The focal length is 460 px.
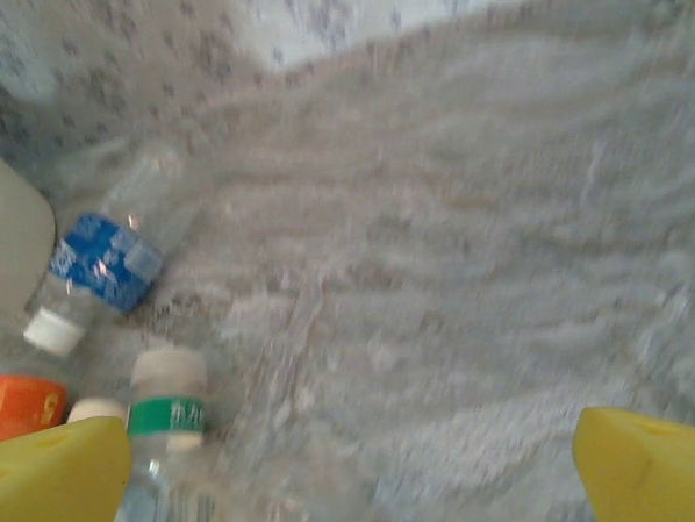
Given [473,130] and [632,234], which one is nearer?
[632,234]

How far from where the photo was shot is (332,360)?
0.899 feet

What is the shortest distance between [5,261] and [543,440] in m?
0.420

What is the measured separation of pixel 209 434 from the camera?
0.883 ft

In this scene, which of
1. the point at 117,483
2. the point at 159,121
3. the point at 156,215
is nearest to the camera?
the point at 117,483

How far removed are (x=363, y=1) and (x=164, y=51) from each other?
18.8 cm

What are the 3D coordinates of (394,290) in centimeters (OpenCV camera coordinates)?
(3.0, 1.8, 28.9)

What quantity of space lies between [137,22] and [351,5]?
0.189 metres

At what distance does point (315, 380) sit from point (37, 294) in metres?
0.258

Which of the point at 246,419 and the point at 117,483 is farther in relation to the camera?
the point at 246,419

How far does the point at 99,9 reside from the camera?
1.253 feet

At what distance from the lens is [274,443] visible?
25.6cm

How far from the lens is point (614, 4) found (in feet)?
1.239

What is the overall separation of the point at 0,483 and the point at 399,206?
0.924ft

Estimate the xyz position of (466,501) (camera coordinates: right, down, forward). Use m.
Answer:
(0.058, 0.117, 0.219)

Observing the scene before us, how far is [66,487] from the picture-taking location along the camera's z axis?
0.074m

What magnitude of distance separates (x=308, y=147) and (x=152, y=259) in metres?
0.153

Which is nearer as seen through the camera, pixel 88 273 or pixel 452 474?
pixel 452 474

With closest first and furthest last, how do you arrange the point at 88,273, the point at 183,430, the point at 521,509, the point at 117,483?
the point at 117,483 → the point at 521,509 → the point at 183,430 → the point at 88,273

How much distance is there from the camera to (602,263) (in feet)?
0.865

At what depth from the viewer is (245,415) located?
0.270 m

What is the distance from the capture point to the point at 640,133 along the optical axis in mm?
304

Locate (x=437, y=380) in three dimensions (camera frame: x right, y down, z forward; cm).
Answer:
(5.0, 6.7, 25.2)
